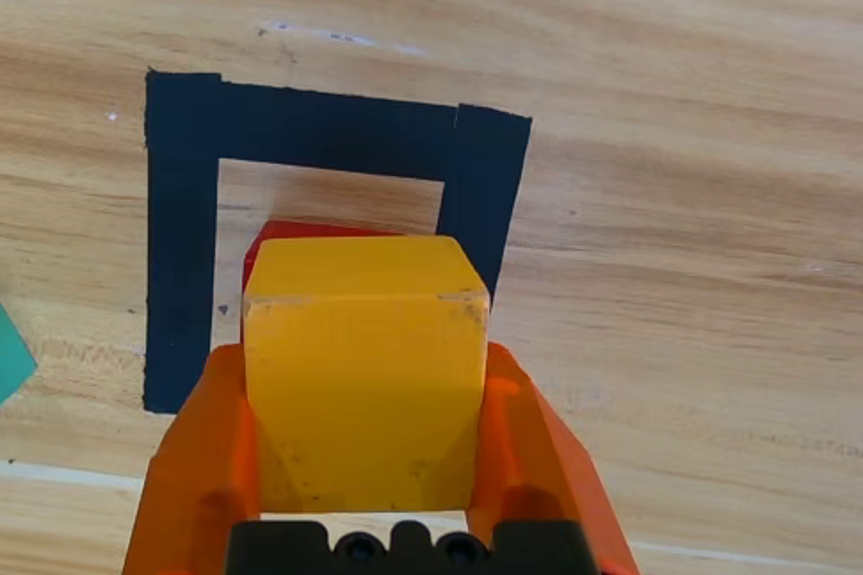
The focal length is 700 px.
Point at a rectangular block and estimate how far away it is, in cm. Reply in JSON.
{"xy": [363, 328], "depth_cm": 11.7}
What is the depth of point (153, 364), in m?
0.22
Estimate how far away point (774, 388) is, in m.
0.21
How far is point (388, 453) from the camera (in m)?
0.12
